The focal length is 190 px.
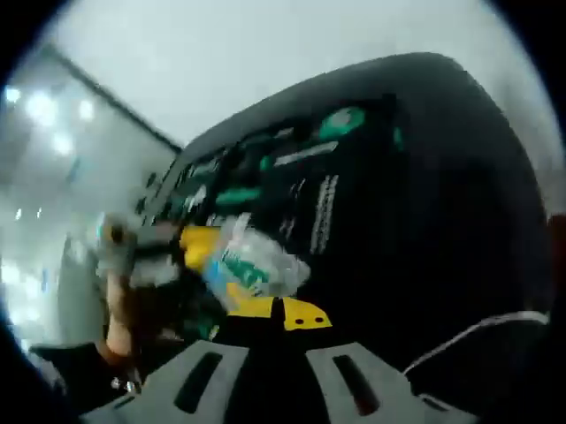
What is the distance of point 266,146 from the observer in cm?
30.0

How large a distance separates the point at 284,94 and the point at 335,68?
0.157m

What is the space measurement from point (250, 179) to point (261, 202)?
60 mm

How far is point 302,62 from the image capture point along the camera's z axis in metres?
0.374

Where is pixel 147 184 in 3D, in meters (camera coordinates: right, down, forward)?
(-0.759, -0.155, 0.859)

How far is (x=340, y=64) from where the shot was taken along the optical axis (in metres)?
0.345

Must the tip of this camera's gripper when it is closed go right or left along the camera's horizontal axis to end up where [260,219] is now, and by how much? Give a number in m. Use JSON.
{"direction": "left", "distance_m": 0.036}

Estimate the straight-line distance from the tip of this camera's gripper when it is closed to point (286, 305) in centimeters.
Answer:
3.5

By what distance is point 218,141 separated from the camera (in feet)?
1.708

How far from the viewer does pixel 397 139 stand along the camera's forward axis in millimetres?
158

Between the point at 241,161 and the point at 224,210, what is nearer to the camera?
the point at 224,210

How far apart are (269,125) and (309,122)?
111 mm

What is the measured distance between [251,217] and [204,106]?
638mm

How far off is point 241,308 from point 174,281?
14.7cm

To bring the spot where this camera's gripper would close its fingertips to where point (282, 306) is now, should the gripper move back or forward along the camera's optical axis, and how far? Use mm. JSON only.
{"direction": "back", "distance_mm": 34}

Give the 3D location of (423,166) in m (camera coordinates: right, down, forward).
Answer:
(0.130, -0.041, 0.131)

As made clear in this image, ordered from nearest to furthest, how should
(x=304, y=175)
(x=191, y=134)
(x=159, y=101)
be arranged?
1. (x=304, y=175)
2. (x=159, y=101)
3. (x=191, y=134)

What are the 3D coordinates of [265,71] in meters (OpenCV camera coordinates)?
(-0.044, -0.404, 0.432)

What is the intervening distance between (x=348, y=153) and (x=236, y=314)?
183 millimetres

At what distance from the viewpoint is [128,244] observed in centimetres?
17.2

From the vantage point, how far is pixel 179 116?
70.5cm

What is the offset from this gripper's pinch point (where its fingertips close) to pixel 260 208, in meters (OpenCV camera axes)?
(-0.037, -0.060, 0.105)

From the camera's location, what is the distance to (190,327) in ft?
0.693

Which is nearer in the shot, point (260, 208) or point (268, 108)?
point (260, 208)

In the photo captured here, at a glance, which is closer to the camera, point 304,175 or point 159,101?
point 304,175

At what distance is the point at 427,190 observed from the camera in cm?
12.2

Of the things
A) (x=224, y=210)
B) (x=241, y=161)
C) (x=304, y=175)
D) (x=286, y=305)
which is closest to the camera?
(x=286, y=305)
